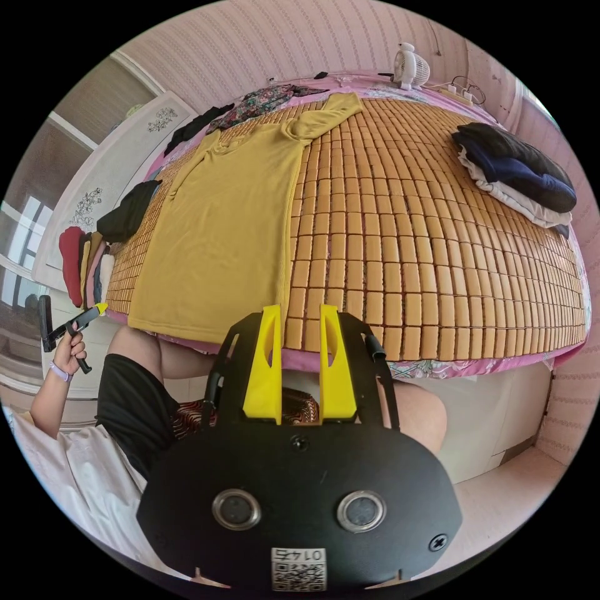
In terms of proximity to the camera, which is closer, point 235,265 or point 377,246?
point 377,246

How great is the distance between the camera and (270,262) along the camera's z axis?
0.843 feet

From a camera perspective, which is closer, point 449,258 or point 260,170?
point 449,258

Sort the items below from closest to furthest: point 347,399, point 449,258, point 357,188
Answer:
point 347,399 → point 449,258 → point 357,188

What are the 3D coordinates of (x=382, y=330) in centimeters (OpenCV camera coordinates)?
(9.7, 2.9, 19.4)

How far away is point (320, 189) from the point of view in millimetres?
262

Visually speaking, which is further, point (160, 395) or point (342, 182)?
point (160, 395)

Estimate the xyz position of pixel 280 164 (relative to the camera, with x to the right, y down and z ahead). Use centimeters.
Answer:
(-4.5, -31.9, 31.7)

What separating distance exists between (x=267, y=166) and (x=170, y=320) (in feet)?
1.32

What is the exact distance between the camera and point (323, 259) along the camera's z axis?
0.767 ft

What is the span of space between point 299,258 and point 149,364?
49.4 cm

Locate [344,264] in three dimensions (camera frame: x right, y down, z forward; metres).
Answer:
(0.057, -0.056, 0.224)

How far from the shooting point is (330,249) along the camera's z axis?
9.24 inches

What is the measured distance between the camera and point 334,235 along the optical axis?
9.28 inches

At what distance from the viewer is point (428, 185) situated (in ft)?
0.69

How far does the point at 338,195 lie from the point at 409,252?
14.5 centimetres

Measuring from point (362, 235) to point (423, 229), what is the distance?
0.09 meters

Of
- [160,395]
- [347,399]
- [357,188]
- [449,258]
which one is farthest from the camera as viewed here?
[160,395]

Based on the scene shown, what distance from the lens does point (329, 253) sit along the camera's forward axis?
23.4 centimetres

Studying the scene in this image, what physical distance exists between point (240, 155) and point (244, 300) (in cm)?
46.0

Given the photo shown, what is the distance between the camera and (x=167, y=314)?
0.30 metres

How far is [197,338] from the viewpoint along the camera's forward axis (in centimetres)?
26.5

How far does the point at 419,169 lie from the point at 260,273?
34.9 centimetres
